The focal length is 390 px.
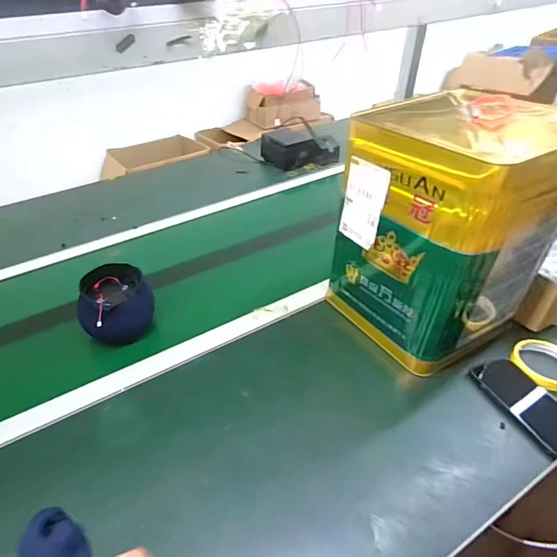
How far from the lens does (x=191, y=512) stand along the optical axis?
49.3 cm

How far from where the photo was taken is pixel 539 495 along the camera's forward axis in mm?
1211

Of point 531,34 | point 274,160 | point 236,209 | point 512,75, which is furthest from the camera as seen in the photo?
point 531,34

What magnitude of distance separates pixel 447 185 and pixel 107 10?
420 mm

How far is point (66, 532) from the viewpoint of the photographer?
0.834ft

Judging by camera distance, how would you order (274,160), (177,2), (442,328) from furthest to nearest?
(274,160)
(442,328)
(177,2)

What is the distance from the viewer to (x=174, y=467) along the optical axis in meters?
0.532

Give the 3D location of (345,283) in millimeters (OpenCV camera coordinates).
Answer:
(112, 10, 733)

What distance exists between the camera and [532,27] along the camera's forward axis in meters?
2.318

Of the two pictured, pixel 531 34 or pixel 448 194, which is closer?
pixel 448 194

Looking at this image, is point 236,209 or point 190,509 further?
point 236,209

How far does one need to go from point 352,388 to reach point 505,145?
1.291 ft

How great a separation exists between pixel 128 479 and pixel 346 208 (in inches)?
20.08

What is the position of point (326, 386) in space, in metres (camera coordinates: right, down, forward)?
(0.070, 0.175, 0.661)

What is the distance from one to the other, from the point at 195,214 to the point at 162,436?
0.782m

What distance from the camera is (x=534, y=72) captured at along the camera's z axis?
1.961 metres

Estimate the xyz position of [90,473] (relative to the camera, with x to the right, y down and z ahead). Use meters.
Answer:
(-0.254, 0.261, 0.498)

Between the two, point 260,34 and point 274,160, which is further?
point 274,160

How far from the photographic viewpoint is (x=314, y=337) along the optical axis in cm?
71.8

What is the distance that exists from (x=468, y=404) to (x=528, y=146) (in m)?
0.363

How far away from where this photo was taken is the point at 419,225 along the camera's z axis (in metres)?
0.549

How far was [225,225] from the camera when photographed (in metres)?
1.254

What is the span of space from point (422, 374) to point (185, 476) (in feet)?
1.295
